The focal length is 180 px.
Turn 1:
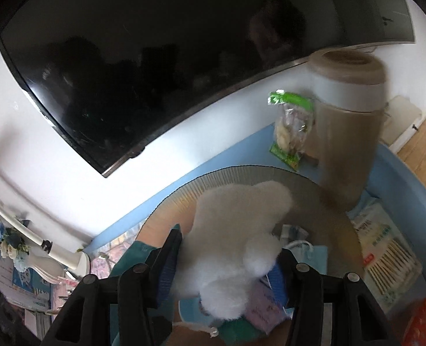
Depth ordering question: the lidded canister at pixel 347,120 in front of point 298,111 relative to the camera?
Yep
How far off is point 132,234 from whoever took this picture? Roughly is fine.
Approximately 357 mm
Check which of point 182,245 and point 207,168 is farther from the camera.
Point 207,168
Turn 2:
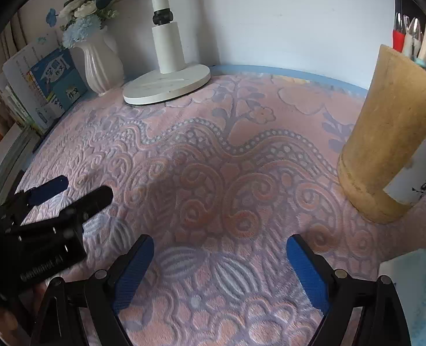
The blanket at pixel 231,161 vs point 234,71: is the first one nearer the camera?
Yep
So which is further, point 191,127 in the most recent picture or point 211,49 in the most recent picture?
Point 211,49 in the most recent picture
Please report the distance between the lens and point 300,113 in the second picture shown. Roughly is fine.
Approximately 190 mm
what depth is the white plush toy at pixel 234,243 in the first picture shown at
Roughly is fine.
Approximately 103 mm
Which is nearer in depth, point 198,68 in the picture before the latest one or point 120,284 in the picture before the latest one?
Point 120,284 in the picture before the latest one
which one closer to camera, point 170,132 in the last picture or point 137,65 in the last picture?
Point 170,132 in the last picture
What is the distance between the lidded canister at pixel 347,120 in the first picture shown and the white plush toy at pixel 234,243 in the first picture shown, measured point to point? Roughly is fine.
Approximately 132 mm
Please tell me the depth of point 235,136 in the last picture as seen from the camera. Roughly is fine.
Approximately 178 mm
